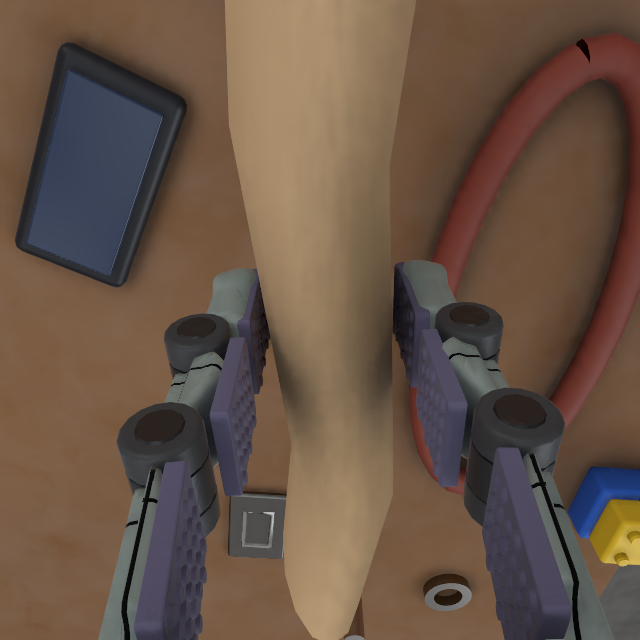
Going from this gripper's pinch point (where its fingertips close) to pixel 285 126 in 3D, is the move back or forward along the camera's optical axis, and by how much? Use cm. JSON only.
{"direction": "back", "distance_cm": 6.0}

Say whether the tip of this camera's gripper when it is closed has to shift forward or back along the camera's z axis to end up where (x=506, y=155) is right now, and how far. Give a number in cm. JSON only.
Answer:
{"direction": "forward", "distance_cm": 16.4}

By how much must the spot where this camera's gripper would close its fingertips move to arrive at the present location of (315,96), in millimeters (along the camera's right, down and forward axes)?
(-4, -35, -63)

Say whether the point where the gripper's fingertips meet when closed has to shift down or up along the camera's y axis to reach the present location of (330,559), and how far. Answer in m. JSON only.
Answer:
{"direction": "down", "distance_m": 0.066}

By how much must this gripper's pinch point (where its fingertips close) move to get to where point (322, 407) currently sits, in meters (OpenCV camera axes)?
(-0.003, 0.015, -0.022)

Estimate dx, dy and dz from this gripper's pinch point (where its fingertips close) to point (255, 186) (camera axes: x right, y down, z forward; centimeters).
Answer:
(-1.4, -2.6, -4.7)

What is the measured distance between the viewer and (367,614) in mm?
568

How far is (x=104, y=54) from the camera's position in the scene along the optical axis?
29.4 centimetres

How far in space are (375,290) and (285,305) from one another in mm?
18

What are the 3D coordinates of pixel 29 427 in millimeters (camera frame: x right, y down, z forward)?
(-227, 84, 429)

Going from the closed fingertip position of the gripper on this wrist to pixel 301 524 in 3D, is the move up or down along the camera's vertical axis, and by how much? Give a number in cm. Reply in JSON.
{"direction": "down", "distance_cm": 5.9}

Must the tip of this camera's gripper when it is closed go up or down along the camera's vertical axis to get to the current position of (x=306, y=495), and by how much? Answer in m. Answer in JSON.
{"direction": "down", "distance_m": 0.046}

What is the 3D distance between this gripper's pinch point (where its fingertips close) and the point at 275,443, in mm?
319

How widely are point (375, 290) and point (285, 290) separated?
0.018 metres

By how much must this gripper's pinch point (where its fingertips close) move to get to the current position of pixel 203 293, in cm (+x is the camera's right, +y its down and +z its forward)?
(-8.2, -2.2, 23.0)

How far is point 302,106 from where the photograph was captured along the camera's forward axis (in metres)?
0.078

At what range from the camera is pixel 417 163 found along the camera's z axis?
327mm

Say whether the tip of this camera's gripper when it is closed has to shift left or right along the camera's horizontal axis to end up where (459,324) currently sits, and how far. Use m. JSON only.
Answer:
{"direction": "right", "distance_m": 0.027}

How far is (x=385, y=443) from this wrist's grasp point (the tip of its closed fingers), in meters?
0.031

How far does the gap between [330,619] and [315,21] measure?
7.21 inches
